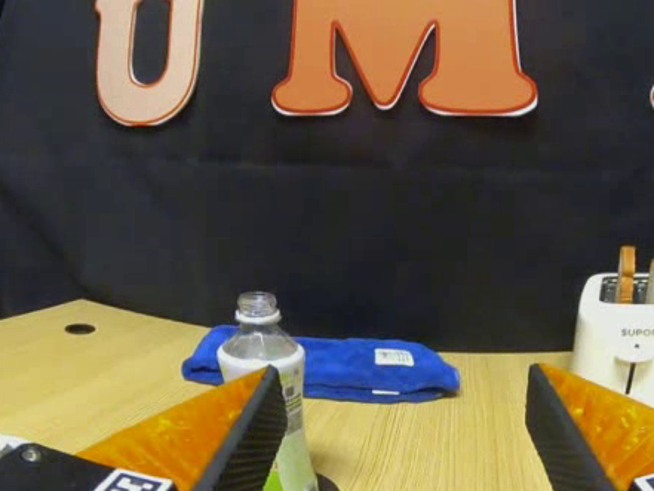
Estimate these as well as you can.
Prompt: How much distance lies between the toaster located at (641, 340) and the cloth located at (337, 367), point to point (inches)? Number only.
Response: 15.3

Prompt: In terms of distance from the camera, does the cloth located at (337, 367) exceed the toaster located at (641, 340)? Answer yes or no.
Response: yes

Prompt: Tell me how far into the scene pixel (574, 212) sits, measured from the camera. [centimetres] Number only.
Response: 57.9

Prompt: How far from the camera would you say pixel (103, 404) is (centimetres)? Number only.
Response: 55.7

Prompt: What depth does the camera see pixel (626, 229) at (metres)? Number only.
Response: 0.552

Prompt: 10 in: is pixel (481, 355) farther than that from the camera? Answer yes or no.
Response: yes

